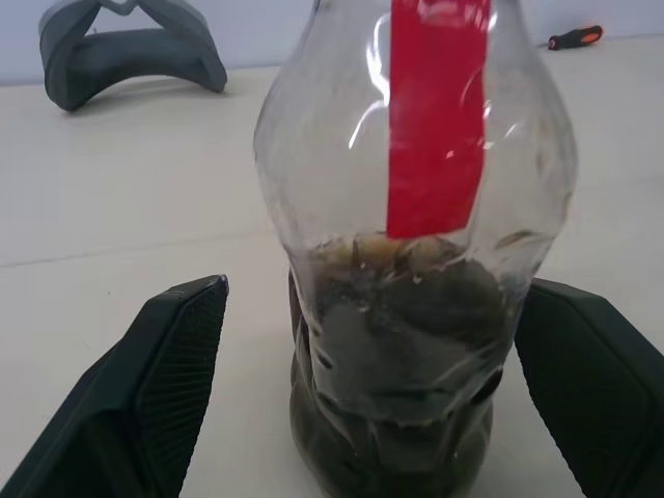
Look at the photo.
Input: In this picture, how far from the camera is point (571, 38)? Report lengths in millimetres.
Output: 518
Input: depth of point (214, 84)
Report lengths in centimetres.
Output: 39.6
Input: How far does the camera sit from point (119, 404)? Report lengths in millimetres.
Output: 57
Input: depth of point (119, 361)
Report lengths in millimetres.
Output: 62
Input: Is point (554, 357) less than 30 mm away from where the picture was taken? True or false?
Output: false
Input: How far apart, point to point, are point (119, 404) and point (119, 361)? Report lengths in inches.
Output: 0.3
